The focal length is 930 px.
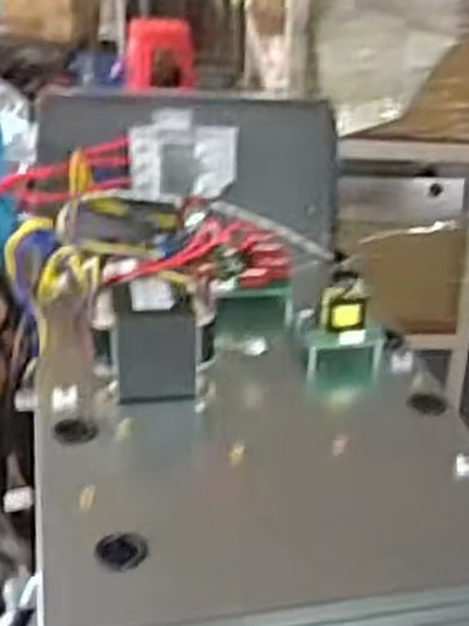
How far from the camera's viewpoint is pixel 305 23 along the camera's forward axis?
208.8 centimetres

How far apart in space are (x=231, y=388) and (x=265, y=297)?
0.118 metres

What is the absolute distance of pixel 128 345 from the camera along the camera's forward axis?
0.690 meters

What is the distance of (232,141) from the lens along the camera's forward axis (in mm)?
933

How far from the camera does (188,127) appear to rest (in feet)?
3.003

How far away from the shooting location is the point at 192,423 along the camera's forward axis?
2.272 ft

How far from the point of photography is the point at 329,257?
92.1 cm

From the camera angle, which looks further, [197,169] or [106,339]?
[197,169]

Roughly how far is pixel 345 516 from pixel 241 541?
0.266ft

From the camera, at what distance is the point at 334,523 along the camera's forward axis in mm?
671

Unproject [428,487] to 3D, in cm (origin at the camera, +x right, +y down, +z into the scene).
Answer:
(13.6, 12.3, 63.5)

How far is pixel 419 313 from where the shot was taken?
2.440m

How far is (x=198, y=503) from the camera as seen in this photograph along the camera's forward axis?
0.691 metres

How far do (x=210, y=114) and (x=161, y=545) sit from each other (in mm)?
441

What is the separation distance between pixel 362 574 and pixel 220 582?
0.107 metres

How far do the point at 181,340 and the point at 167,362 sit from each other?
19mm

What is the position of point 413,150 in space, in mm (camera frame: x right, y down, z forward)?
(517, -462, 2665)

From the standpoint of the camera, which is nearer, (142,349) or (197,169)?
(142,349)

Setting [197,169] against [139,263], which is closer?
[139,263]

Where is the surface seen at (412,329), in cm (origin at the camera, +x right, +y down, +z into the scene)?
(48.3, 4.5, 248.3)

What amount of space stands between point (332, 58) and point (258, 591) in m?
1.657
